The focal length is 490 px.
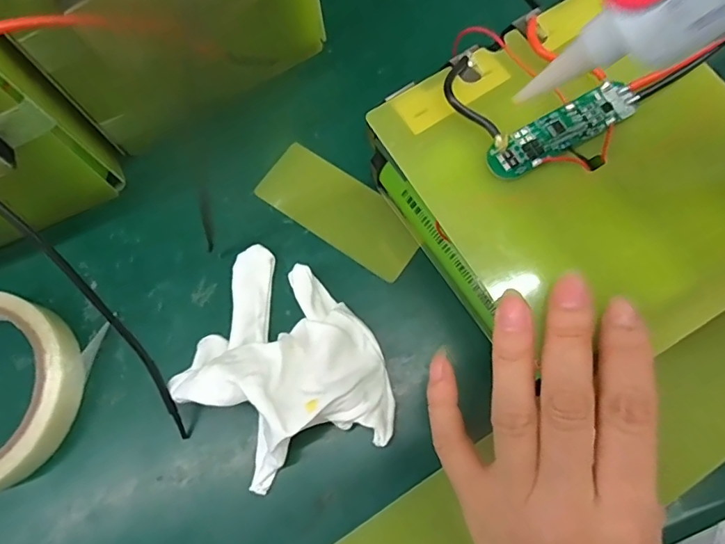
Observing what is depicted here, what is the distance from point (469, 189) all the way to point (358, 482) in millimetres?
147

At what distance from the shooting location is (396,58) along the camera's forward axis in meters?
0.308

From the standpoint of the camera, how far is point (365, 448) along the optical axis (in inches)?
9.65

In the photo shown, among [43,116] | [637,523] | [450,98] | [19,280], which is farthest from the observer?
[19,280]

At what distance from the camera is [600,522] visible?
0.523 ft

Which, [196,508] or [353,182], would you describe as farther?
[353,182]

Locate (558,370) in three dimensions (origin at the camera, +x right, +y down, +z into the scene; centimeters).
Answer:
(6.6, 3.3, 16.7)

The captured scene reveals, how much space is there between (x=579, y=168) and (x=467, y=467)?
12.5 cm

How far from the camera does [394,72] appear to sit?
1.002ft

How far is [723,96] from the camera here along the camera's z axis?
20.3 centimetres

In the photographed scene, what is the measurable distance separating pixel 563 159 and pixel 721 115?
0.069m

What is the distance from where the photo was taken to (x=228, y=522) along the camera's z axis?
23.8cm

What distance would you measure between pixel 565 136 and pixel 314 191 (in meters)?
0.139

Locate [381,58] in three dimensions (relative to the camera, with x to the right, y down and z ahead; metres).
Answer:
(0.012, -0.134, 0.310)

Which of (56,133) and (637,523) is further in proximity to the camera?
(56,133)

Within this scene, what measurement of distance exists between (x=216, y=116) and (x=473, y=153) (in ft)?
0.559

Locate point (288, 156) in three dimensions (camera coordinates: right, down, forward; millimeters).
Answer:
(-44, -68, 294)

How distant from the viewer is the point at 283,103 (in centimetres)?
30.5

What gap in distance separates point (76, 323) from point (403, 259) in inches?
7.17

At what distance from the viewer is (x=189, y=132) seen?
0.966 ft

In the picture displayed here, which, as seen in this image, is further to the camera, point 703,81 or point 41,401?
point 41,401

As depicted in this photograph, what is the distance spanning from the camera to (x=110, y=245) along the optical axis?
28.6 cm

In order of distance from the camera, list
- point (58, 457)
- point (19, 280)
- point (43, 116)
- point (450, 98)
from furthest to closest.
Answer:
1. point (19, 280)
2. point (58, 457)
3. point (43, 116)
4. point (450, 98)
